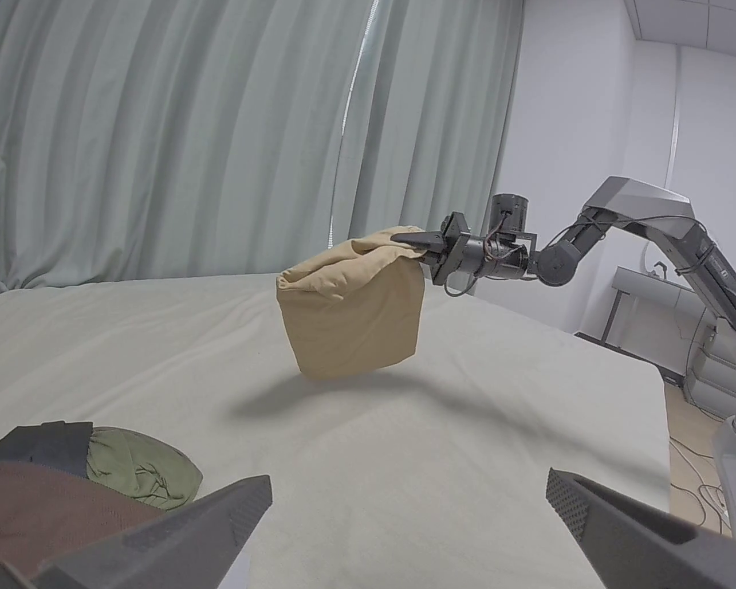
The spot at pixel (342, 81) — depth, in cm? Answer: 123.5 centimeters
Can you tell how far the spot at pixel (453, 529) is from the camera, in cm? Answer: 25.8 centimeters
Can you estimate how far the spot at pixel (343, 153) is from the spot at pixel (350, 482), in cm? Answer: 139.0 centimeters
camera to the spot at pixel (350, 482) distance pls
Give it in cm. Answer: 31.5 centimeters
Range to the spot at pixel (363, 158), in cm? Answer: 146.4 centimeters
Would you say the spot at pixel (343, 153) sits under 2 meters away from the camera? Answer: yes
